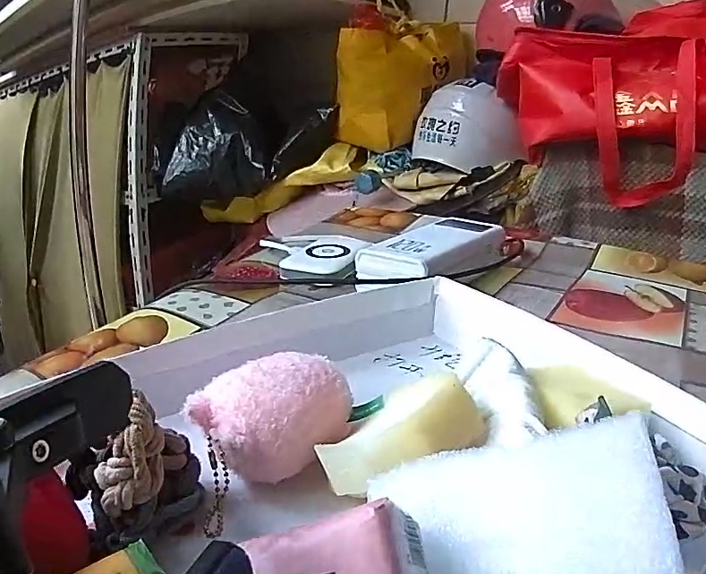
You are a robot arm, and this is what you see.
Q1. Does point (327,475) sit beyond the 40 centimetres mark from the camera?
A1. No

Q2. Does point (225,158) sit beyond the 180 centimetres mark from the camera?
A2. No

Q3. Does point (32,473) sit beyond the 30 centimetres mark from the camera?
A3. No

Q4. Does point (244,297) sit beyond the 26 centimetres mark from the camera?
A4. Yes

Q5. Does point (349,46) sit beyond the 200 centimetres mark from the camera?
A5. No

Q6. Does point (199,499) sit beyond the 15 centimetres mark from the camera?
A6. Yes

